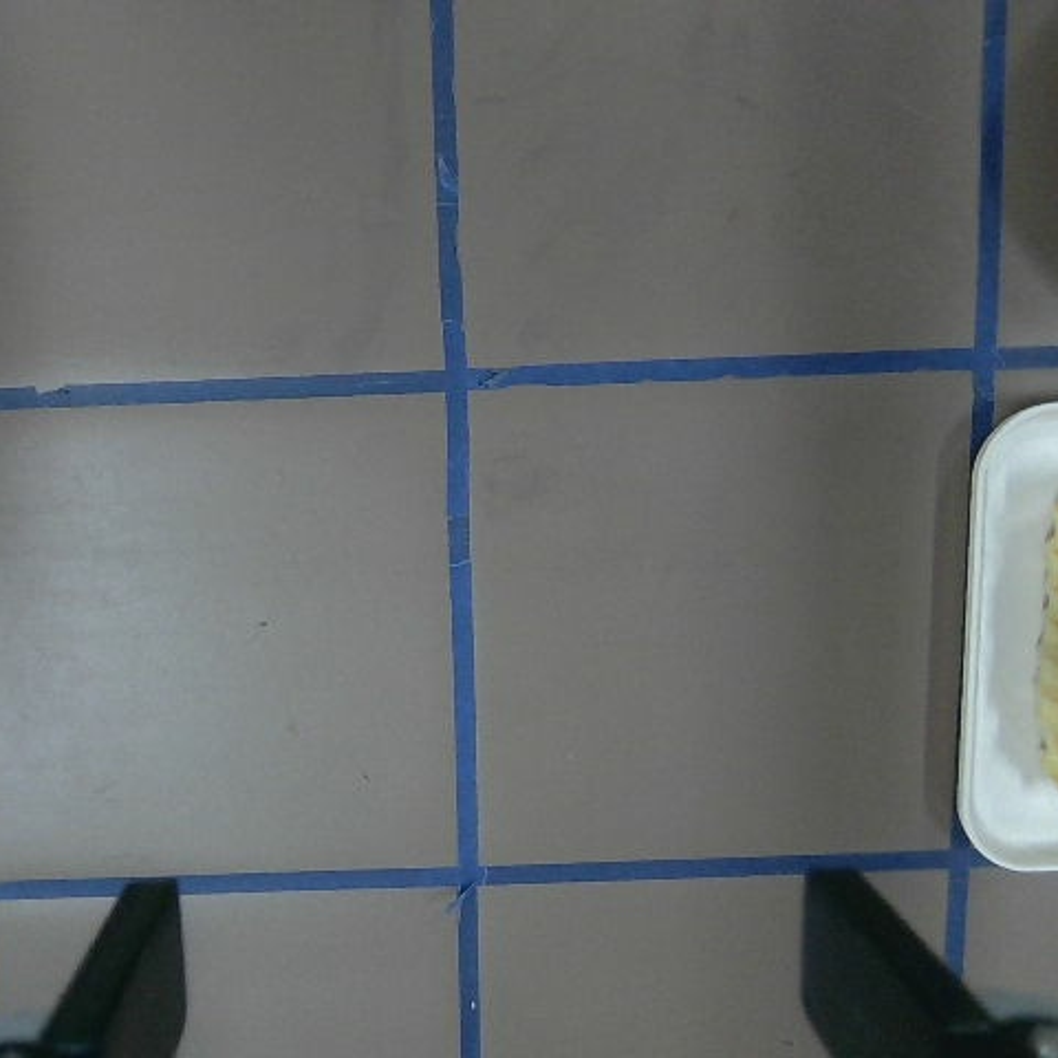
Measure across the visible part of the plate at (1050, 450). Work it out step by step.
Actual size ≈ 22.2 cm
Opposite edges: (1034, 408), (1034, 869)
Size in the image = 869 - 408 = 461 px
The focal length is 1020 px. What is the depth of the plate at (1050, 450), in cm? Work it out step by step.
Distance from the camera = focal length × actual size / size in the image = 1020 × 22.2 / 461 = 49.1 cm
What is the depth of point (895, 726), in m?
0.49
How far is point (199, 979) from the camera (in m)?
0.51
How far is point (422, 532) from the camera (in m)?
0.48
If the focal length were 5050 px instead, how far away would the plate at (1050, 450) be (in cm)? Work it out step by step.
Distance from the camera = focal length × actual size / size in the image = 5050 × 22.2 / 461 = 243.2 cm
